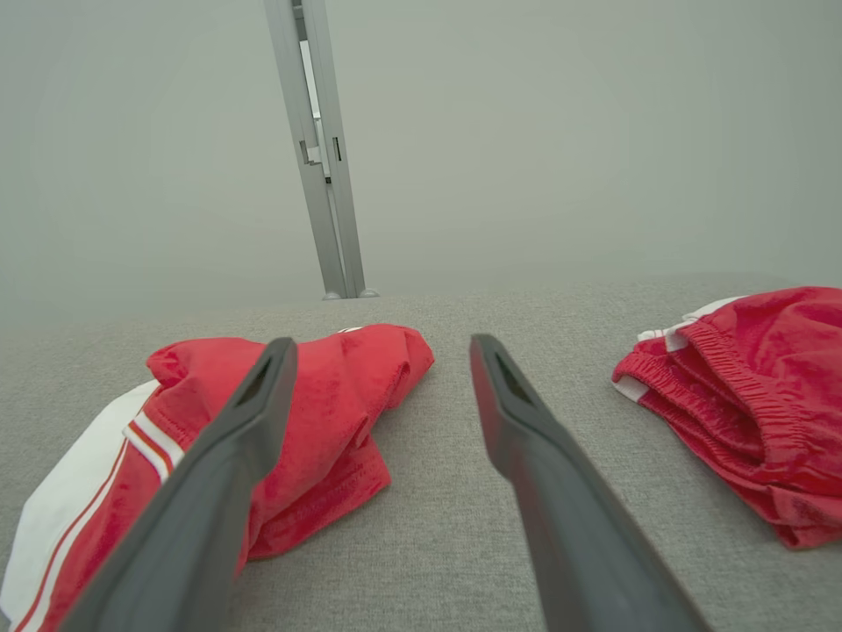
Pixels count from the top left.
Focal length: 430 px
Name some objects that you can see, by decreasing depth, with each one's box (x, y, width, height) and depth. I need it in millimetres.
metal profile post: [302, 0, 76, 298]; 752 mm
metal profile post: [265, 0, 91, 299]; 603 mm

